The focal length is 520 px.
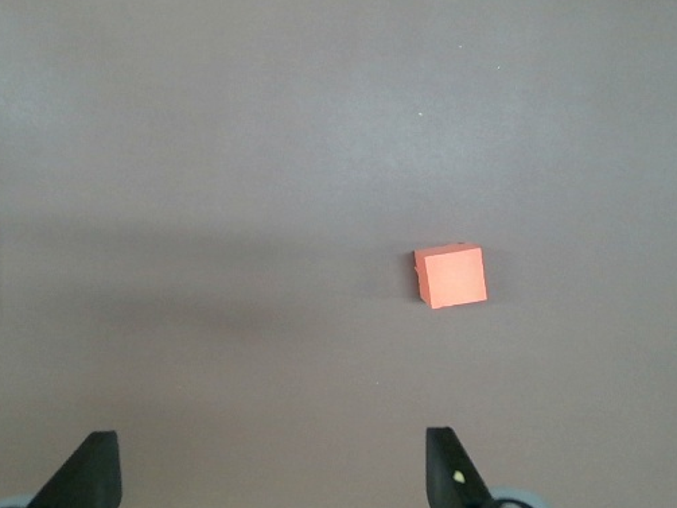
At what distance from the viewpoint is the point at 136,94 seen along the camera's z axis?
58.7 cm

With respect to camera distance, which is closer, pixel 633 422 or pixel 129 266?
pixel 129 266

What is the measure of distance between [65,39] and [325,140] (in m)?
0.321

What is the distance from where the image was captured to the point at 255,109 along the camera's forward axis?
1.951ft

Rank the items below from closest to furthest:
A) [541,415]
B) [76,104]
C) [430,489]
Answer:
1. [430,489]
2. [76,104]
3. [541,415]

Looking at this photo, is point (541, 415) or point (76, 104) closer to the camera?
point (76, 104)

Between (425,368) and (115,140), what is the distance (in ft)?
1.517

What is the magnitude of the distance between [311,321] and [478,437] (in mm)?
256

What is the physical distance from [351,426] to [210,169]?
0.360m

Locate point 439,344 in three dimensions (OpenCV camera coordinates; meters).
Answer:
(0.122, 0.110, 0.644)

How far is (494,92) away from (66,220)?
0.525m

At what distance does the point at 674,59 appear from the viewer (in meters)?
0.602

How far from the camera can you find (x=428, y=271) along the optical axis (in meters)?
0.571

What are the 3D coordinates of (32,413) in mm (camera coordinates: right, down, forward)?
(-389, 202, 639)

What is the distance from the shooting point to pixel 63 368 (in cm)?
63.2

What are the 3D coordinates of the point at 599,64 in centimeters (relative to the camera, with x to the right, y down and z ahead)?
(29.5, -21.6, 60.1)

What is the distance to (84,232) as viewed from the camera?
1.999 feet

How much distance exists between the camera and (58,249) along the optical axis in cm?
61.1

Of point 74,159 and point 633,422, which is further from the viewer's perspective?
point 633,422

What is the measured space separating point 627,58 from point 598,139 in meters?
0.094

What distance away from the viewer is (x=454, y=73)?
597mm

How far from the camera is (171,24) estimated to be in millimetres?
577

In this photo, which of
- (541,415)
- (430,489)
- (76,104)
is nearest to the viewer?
(430,489)
